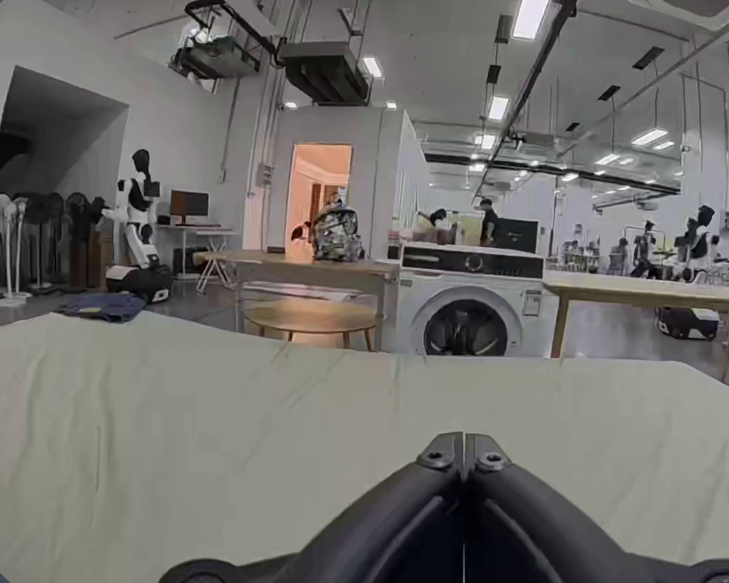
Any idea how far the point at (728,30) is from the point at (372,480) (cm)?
Roughly 627.6 cm
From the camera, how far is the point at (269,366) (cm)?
Roughly 86.8 cm
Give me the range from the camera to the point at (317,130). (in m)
Roughly 6.483 m
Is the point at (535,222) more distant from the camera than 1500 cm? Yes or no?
No
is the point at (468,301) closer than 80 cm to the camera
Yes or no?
No
